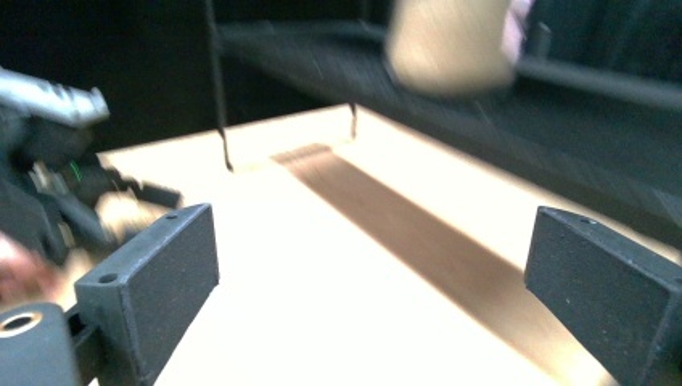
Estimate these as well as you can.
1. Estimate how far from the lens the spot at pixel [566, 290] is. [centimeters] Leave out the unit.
8.1
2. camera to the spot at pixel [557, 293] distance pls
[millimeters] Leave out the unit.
84
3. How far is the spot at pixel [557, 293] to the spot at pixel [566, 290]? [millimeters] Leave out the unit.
3
